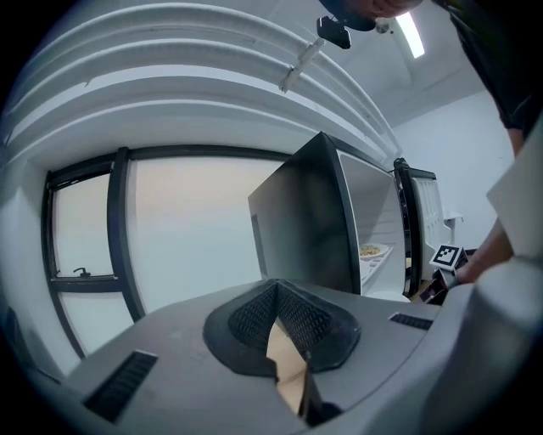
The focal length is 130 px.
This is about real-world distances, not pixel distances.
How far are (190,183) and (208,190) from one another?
139mm

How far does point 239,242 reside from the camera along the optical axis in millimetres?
882

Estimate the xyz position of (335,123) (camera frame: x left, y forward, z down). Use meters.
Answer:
(-0.631, 1.067, -0.956)

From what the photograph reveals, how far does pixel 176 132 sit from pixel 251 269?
107.7 centimetres

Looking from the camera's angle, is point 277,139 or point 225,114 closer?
point 225,114

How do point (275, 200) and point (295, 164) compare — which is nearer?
point (295, 164)

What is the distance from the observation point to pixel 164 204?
0.692 metres

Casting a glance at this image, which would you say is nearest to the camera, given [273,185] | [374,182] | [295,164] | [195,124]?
[295,164]

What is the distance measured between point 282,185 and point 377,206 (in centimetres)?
39.8

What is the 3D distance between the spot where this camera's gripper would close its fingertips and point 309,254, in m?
0.108

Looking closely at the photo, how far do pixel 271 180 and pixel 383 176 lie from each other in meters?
0.328

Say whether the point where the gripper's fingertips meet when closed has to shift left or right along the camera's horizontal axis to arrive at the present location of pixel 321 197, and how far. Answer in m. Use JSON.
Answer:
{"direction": "right", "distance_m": 0.058}

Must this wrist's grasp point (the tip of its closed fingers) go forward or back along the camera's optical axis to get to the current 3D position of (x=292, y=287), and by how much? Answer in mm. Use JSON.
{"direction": "back", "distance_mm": 18}

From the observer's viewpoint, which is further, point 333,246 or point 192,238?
point 192,238

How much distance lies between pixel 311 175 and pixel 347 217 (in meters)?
0.078

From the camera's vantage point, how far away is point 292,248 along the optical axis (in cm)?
24.6

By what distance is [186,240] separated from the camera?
727mm

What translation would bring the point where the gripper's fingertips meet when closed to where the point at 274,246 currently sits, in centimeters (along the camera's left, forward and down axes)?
(0.6, 20.1, 2.0)

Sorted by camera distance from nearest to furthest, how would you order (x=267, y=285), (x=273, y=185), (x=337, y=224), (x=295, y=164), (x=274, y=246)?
(x=267, y=285) → (x=337, y=224) → (x=295, y=164) → (x=273, y=185) → (x=274, y=246)

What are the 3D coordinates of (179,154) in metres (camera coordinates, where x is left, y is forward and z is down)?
(0.690, 0.761, -0.461)

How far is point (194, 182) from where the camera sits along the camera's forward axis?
0.806 meters

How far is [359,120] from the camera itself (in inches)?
39.29

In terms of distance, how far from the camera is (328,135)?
157mm

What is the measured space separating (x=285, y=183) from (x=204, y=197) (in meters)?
0.775

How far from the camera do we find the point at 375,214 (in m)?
0.410

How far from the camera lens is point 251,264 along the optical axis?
89.2 centimetres

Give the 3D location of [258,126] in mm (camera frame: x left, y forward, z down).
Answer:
(107, 781, -633)
